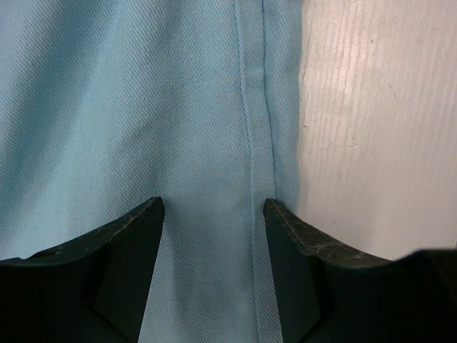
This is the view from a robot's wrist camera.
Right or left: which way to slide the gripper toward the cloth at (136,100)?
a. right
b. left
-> b.
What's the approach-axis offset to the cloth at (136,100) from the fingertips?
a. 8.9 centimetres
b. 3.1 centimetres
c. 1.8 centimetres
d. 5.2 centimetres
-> b.
